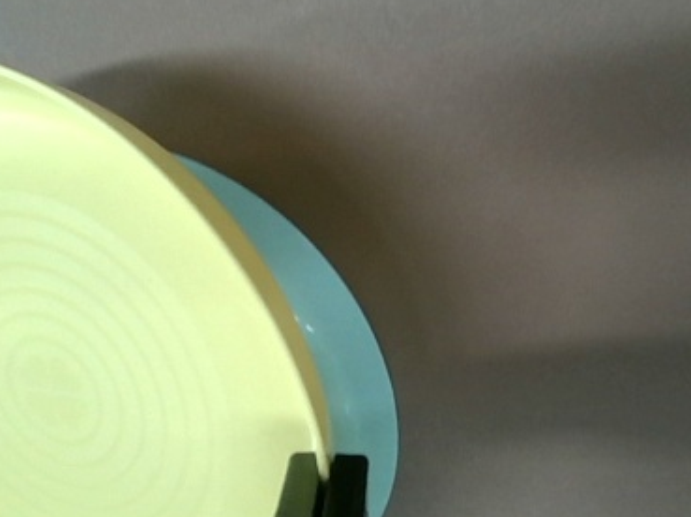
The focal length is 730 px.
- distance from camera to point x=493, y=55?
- about 7.0 inches
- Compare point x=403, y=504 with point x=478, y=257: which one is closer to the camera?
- point x=478, y=257
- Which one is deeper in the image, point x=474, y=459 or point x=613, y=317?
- point x=474, y=459
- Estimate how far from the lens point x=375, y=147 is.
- about 7.7 inches
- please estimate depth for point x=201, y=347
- about 6.8 inches
